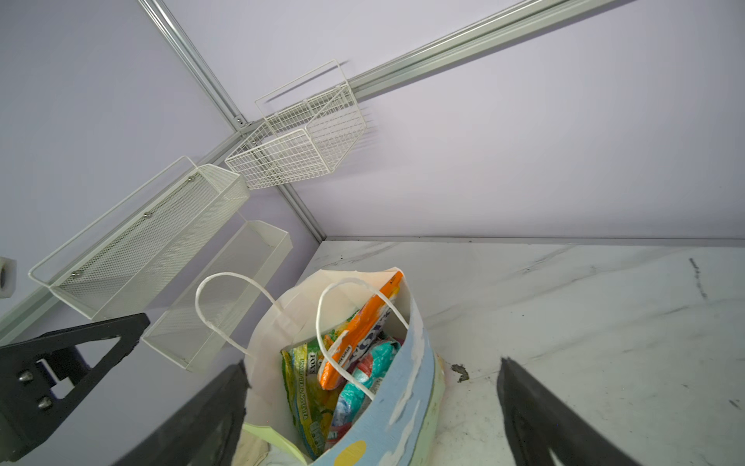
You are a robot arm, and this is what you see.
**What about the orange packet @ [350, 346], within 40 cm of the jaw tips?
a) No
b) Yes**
b

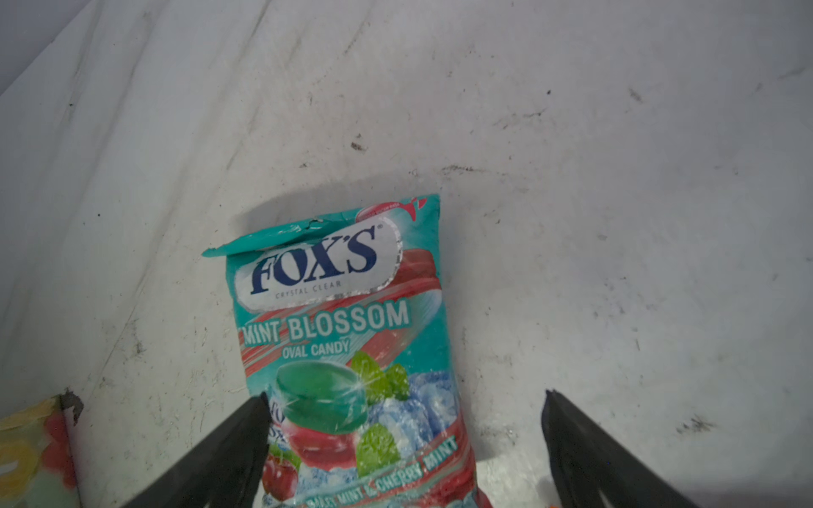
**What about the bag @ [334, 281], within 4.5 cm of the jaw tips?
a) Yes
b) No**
b

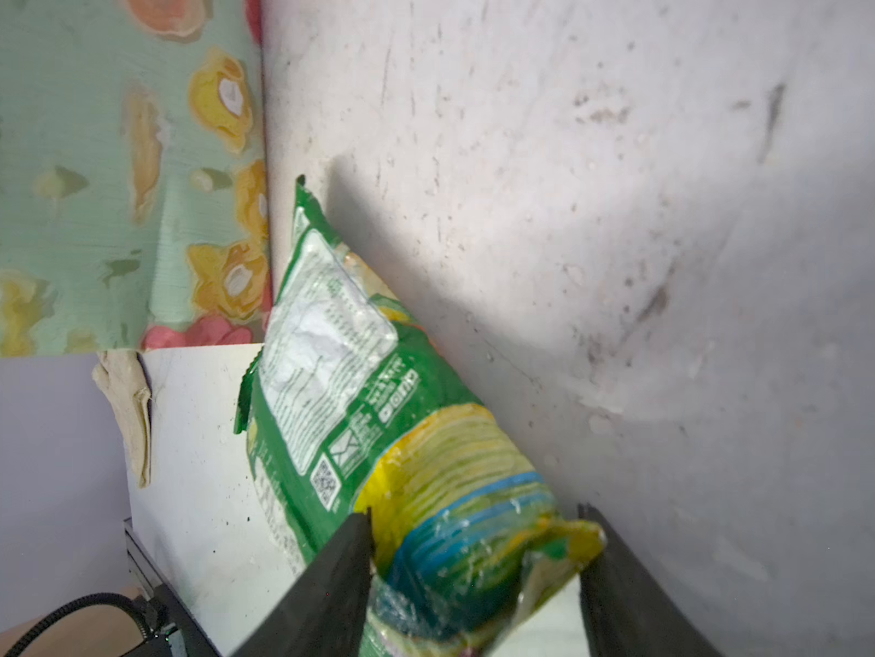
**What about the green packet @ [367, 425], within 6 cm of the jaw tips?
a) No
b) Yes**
b

